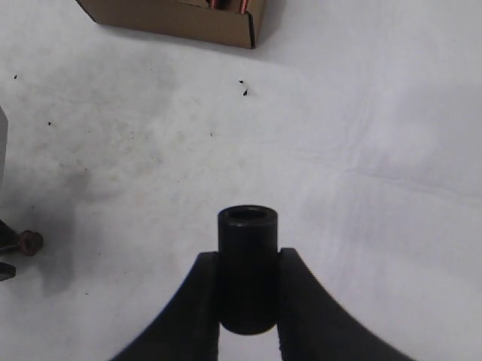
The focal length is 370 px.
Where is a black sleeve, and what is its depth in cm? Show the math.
Pixel: (248, 234)
Edge pixels: (248, 205), (248, 333)
Size in pixels = 333 − 205 = 128 px
Actual size ≈ 3.6 cm
Distance = focal length × actual size ÷ size in pixels = 370 × 3.6 ÷ 128 = 10.4 cm
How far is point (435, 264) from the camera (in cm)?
26.7
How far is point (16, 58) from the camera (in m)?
0.31
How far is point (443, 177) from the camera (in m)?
0.28
